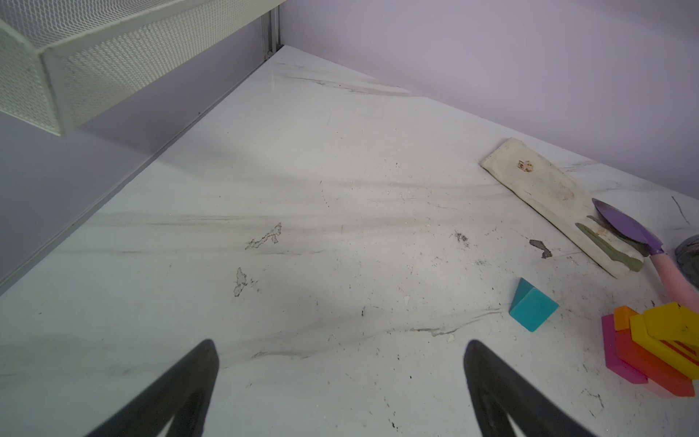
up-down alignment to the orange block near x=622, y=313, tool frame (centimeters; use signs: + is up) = -13.3
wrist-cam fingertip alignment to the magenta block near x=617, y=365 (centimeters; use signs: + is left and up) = (-29.6, -16.4)
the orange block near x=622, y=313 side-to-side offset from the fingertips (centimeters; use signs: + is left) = -32.3
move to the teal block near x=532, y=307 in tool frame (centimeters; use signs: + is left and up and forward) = (-21.5, -12.2, 13.9)
